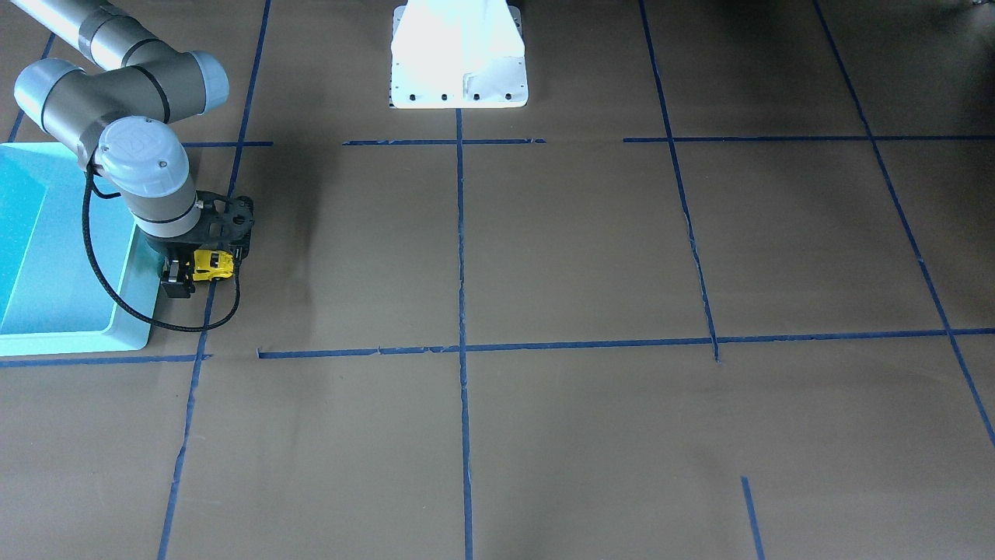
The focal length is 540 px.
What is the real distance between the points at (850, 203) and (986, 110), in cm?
41.5
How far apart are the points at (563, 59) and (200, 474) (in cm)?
96.4
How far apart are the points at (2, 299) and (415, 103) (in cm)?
73.1
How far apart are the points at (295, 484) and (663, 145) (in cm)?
84.7
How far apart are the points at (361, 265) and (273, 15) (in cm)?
61.4
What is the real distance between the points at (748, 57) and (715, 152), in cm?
27.1
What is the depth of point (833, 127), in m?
1.06
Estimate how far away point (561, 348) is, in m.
0.84
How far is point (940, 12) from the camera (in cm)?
120.5
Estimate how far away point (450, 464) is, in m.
0.76
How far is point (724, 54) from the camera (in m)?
1.12
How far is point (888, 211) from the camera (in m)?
0.97
